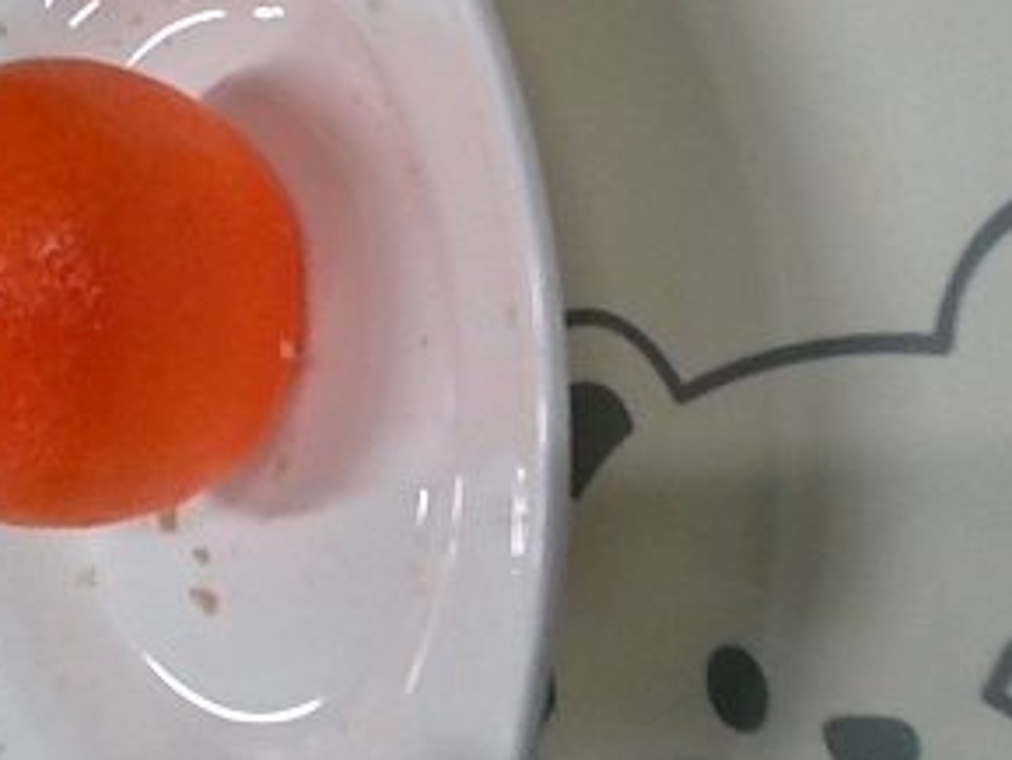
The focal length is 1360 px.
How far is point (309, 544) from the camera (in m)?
0.23
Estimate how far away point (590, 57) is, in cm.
18.3
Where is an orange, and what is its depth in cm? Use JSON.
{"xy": [78, 292], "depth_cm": 18.7}
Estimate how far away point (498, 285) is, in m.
0.16
